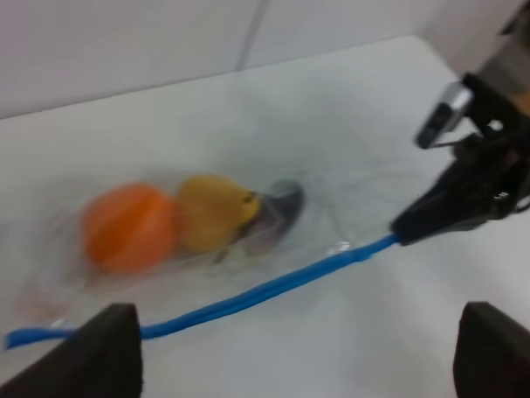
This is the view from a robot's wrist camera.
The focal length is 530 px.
Looking at this frame, how far are the fingertips from the blue strip in millimeters? Roughly is fine. Tell me briefly. Answer: 351mm away.
Please report the distance between the lens and the orange fruit at (x=128, y=232). In millimeters, please. Roughly is fine. Tell me briefly. Answer: It's about 446mm away.
The orange fruit at (x=128, y=232), relative to the gripper: left side or right side? Tell me briefly. Answer: Pretty sure it's left.
